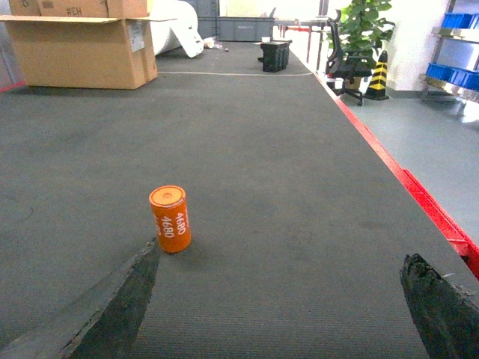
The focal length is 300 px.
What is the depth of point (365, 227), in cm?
46.1
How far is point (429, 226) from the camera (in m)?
0.466
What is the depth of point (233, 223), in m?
0.463
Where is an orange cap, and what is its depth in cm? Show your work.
Position in the image: (170, 220)
Endpoints: (164, 185), (180, 251)
Span in pixels = sqrt((180 - 164)^2 + (251 - 185)^2) = 68 px
True span ≈ 9.2 cm
Depth = focal length * true span / span in pixels = 300 * 9.2 / 68 = 40.6 cm
